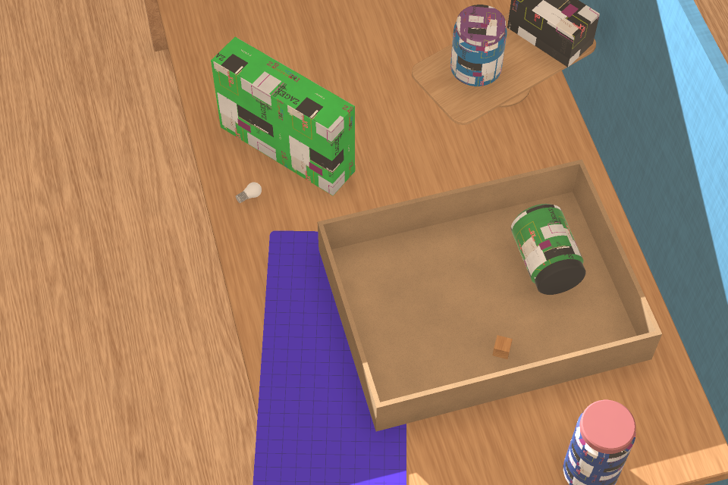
Q1. Find the depth of the bulb near (249, 192). Report lengths in feet. Answer in JSON.
A1. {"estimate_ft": 6.4}

Q2. I'd like the distance from the camera to point (584, 9). Report lengths in feet. Answer in JSON.
A2. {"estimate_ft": 6.5}

Q3. How far away from the viewer does the jar near (600, 444) sit? Report lengths in feet. Answer in JSON.
A3. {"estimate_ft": 5.2}

Q4. What depth does the camera see point (410, 264) at? Report lengths in feet. Answer in JSON.
A4. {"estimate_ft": 6.3}

